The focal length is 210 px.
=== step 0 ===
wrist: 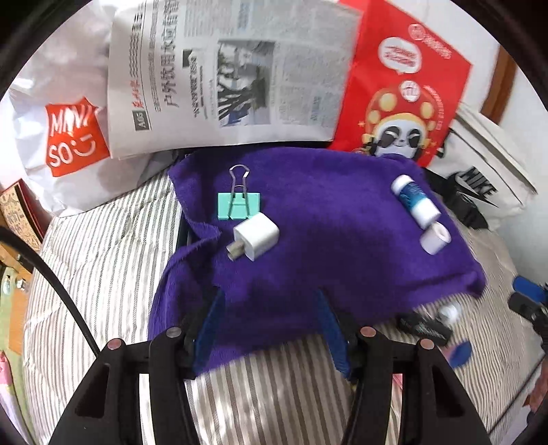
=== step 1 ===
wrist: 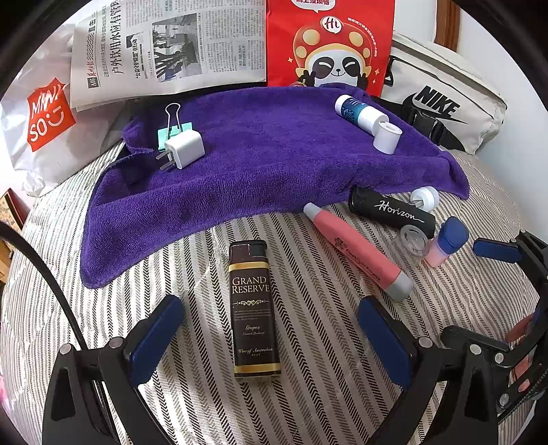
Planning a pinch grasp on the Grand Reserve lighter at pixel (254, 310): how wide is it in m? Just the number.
0.022
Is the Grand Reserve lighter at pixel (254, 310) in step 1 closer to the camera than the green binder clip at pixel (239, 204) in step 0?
Yes
